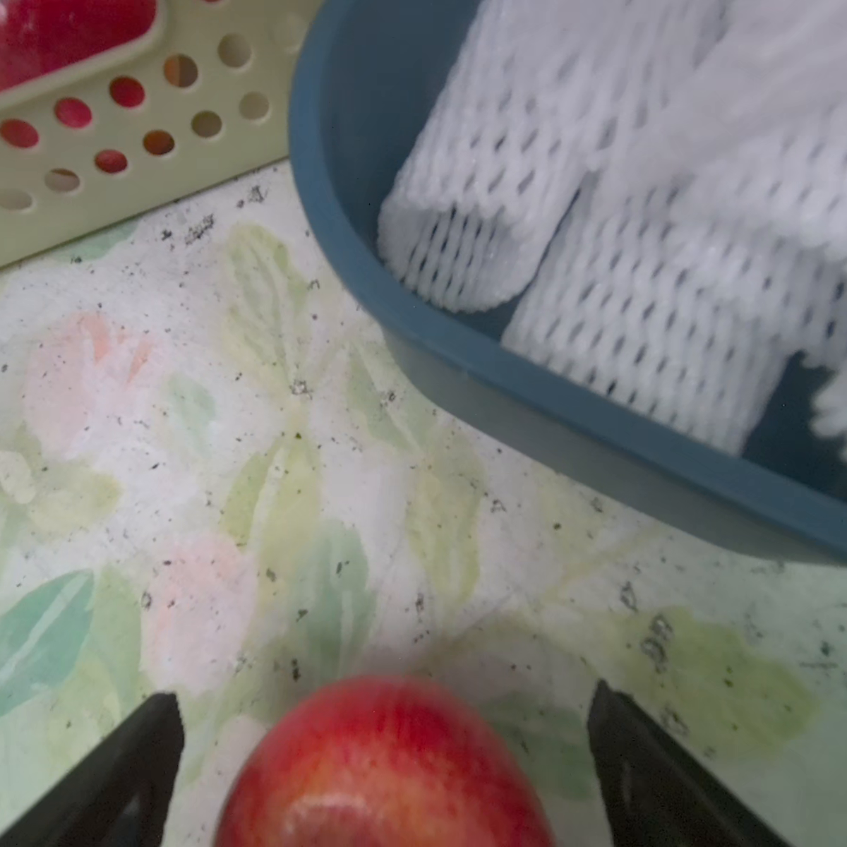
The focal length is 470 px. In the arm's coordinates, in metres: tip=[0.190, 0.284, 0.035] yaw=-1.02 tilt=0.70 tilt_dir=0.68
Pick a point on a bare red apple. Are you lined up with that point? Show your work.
Bare red apple: at (382, 769)
Spot straight below the gripper: (390, 713)
Gap right in the image ≈ 0.000 m
Gap up in the image ≈ -0.004 m
Image right, in the arm's axes = (cos(yaw), sin(yaw)) = (cos(-1.02), sin(-1.02)) = (0.523, -0.852)
Image up, in the arm's axes = (-sin(yaw), cos(yaw)) = (0.852, 0.523)
Move = gap right × image right + gap up × image up = 0.000 × (0.523, -0.852) + (-0.004) × (0.852, 0.523) = (-0.003, -0.002) m
Goal = tip + move = (0.190, 0.284) + (-0.003, -0.002) = (0.187, 0.282) m
Length of the move = √((-0.003)² + (-0.002)²) = 0.004 m
Lined up (within 0.02 m)? 0.004 < 0.02, so yes
